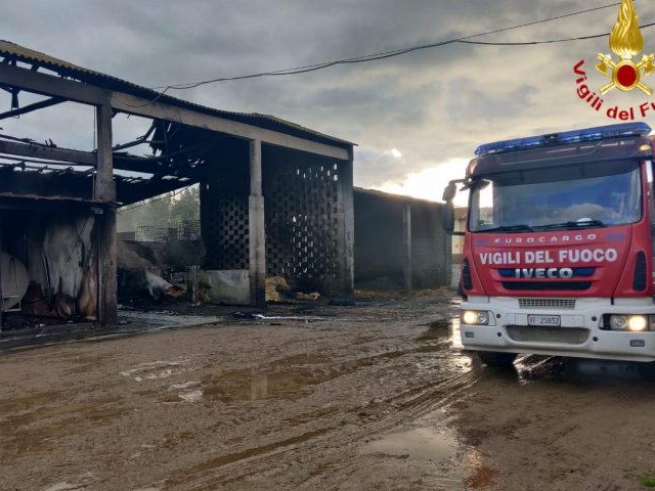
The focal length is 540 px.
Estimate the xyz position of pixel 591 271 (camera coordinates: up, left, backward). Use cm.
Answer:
(-27, -270, -557)

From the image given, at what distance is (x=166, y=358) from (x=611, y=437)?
232 inches

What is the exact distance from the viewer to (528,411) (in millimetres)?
5120

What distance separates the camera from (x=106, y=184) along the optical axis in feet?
39.3

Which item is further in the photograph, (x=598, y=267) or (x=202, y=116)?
(x=202, y=116)

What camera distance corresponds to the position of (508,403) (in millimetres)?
5399

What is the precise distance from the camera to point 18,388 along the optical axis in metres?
6.20

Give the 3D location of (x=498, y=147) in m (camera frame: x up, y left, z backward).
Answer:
(1.19, -2.09, -6.58)

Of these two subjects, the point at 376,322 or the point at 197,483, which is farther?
the point at 376,322

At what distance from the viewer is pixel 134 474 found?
12.1ft

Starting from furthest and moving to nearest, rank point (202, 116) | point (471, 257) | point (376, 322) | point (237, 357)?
1. point (202, 116)
2. point (376, 322)
3. point (237, 357)
4. point (471, 257)

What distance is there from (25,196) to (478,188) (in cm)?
834

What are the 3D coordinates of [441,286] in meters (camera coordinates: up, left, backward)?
(-1.80, -4.94, -23.37)

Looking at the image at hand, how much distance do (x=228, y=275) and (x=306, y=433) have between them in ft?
41.0

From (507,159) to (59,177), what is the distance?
50.2ft

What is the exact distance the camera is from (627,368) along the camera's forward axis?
22.4 ft

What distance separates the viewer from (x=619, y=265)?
546 cm

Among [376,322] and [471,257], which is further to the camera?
[376,322]

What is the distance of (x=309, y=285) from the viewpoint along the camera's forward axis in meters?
19.3

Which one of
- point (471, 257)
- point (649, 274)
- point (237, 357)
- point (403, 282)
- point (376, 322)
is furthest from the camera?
point (403, 282)

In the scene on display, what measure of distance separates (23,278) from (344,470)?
1224 cm

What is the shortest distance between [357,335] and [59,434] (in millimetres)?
6232

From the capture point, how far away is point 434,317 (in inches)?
502
